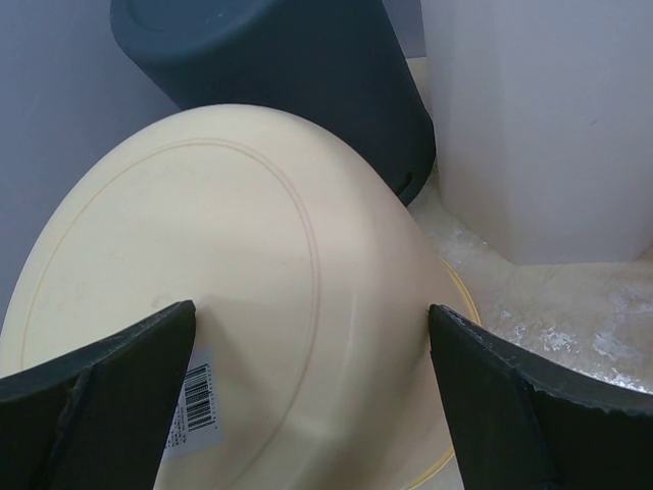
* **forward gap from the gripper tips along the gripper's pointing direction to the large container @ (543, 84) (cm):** 8.4
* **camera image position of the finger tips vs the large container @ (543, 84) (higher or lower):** lower
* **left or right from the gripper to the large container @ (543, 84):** right
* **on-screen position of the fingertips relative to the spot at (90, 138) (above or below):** below
